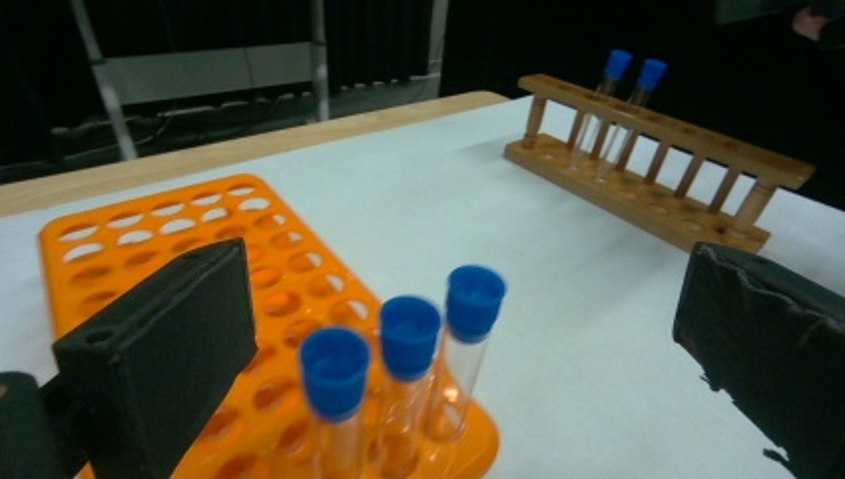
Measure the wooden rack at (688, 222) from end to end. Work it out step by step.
Physical size ≈ 21.4 cm
Edge pixels: (527, 132), (761, 211)
Size in pixels = √((761 - 527)² + (211 - 132)²) = 247 px
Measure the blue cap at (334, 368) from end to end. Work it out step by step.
Physical size ≈ 2.1 cm
Edge pixels: (334, 328), (334, 420)
Size in pixels = 420 - 328 = 92 px
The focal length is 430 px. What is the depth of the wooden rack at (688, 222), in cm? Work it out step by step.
Distance = focal length · physical size / size in pixels = 430 · 21.4 / 247 = 37.3 cm
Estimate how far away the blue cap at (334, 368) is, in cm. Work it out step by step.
Distance = focal length · physical size / size in pixels = 430 · 2.1 / 92 = 9.8 cm
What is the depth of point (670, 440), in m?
0.217
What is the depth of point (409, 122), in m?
0.579
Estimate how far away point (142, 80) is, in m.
1.451
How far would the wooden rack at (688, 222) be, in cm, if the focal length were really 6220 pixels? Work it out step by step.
Distance = focal length · physical size / size in pixels = 6220 · 21.4 / 247 = 538.9 cm
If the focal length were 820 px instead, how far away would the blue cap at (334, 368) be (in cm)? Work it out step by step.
Distance = focal length · physical size / size in pixels = 820 · 2.1 / 92 = 18.7 cm
